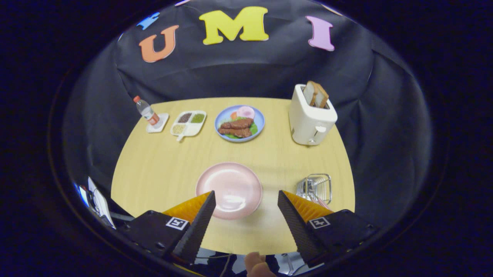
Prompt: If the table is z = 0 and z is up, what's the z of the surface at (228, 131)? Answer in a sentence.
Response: Its height is 3.0 cm.

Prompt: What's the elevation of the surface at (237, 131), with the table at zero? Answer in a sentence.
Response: Its height is 3.4 cm.

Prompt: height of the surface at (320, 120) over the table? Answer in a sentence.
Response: It's 16.0 cm up.

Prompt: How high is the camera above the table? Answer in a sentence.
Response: It's 39.0 cm up.

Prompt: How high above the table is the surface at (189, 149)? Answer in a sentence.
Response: Its height is 0.0 cm.

